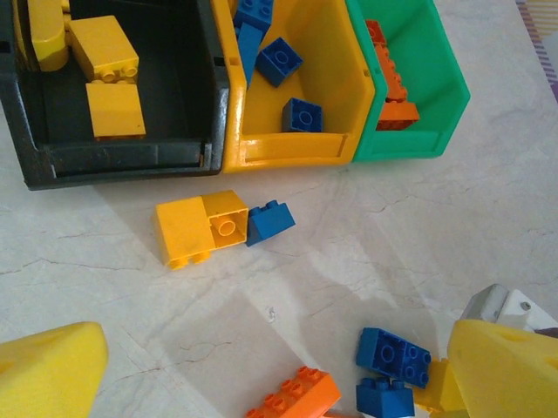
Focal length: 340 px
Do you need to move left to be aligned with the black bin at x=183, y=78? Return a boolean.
True
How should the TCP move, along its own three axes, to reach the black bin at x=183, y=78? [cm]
left 7.3; up 4.7; forward 22.3
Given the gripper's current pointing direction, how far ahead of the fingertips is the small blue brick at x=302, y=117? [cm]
24.6
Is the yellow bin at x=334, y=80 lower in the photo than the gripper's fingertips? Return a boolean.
False
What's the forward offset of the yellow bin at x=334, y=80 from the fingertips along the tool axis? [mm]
248
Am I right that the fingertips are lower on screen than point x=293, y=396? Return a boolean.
False
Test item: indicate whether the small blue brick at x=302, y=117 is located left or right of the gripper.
right
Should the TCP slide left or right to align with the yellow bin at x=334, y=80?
right
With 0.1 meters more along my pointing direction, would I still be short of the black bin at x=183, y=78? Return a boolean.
True
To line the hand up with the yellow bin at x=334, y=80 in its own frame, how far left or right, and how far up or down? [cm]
right 5.2; up 4.4
